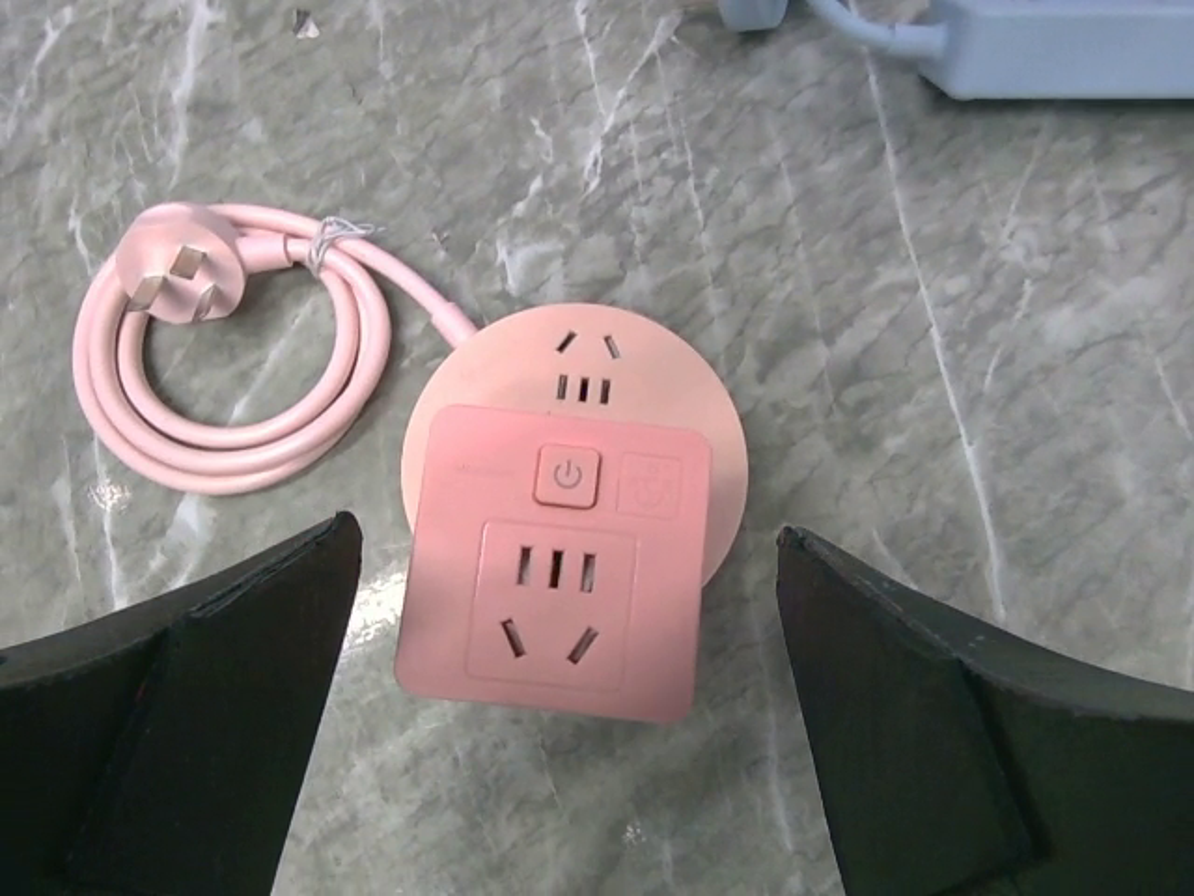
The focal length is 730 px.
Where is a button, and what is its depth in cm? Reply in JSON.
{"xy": [566, 484], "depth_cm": 14.7}
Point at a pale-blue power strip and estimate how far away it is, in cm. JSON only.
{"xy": [976, 47], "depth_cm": 23.7}
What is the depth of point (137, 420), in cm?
23.2
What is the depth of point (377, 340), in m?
0.24
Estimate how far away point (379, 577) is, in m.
0.23
